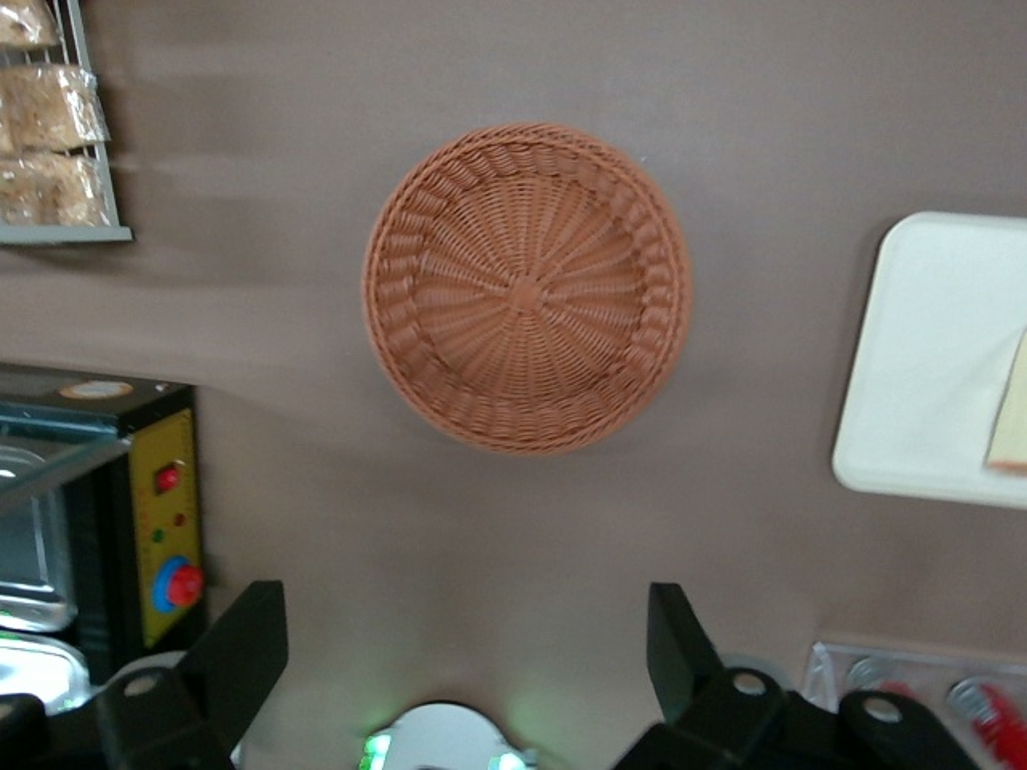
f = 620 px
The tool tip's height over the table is 18.3 in.
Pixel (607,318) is 0.7 in above the table.
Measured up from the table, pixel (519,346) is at 0.6 in.
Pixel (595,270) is 0.7 in above the table.
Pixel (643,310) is 0.9 in above the table.
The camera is 24.0 in above the table.
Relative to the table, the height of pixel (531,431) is 1.6 in.
